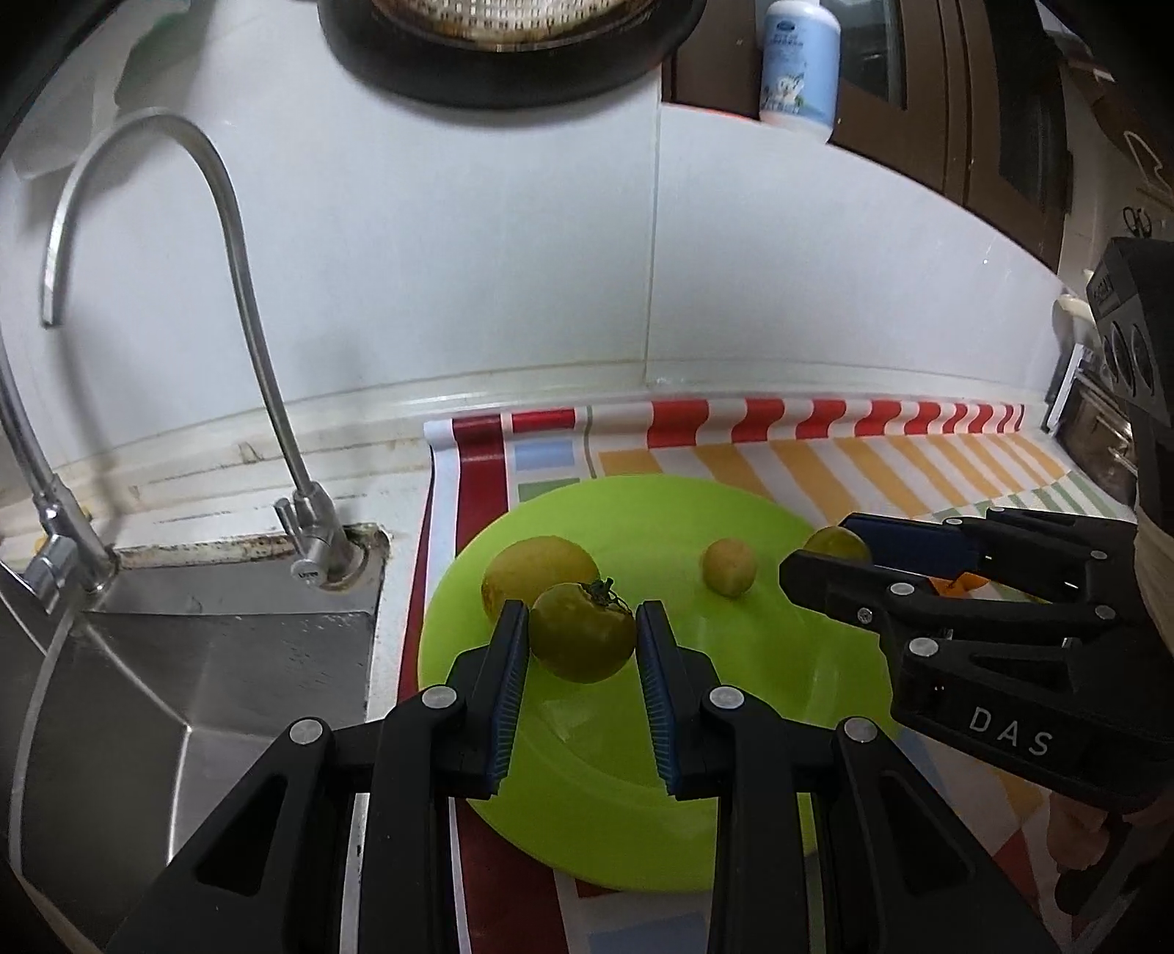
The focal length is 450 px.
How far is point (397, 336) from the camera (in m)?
0.266
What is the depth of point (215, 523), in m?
0.263
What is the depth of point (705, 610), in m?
0.212
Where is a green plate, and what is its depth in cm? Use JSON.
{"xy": [585, 803], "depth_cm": 13.3}
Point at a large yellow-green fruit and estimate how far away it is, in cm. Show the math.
Pixel: (536, 564)
Edges: (480, 593), (583, 549)
Size in the image = sqrt((583 - 480)^2 + (593 - 549)^2) = 112 px
Real size: about 4.6 cm
Depth = focal length * real size / size in the image = 450 * 4.6 / 112 = 18.5 cm
